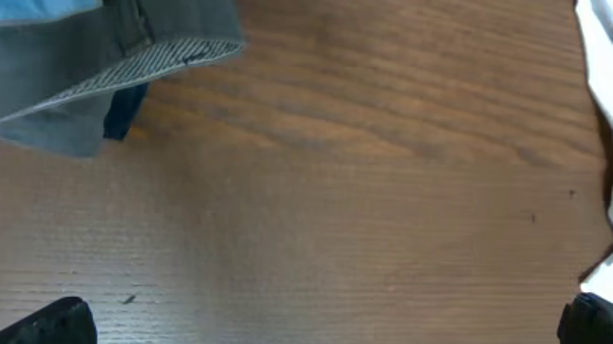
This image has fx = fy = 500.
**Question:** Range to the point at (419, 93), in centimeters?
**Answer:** 32cm

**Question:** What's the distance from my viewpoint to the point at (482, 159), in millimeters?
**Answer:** 331mm

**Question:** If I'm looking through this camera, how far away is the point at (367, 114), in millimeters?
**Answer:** 309mm

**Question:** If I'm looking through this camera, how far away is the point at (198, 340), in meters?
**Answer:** 0.28m

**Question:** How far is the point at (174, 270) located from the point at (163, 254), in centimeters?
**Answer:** 1cm

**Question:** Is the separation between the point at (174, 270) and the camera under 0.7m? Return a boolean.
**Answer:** True

